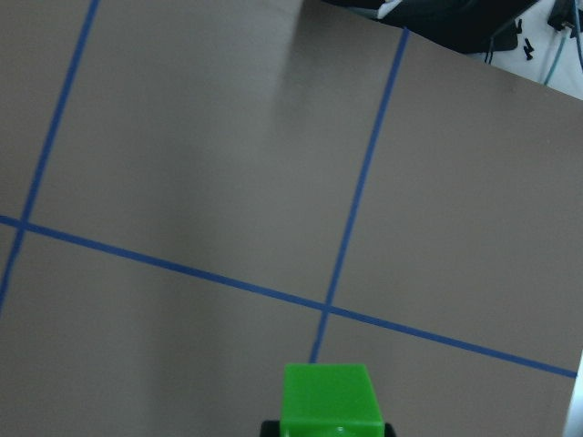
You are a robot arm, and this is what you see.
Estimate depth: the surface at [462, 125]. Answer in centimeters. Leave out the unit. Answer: 60.6
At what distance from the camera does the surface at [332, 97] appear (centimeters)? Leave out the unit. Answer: 57.9
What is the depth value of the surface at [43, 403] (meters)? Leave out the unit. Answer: 0.522
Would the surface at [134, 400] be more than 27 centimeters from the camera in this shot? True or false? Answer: True
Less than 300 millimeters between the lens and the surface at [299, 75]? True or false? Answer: False
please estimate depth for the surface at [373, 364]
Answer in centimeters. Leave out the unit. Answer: 58.5
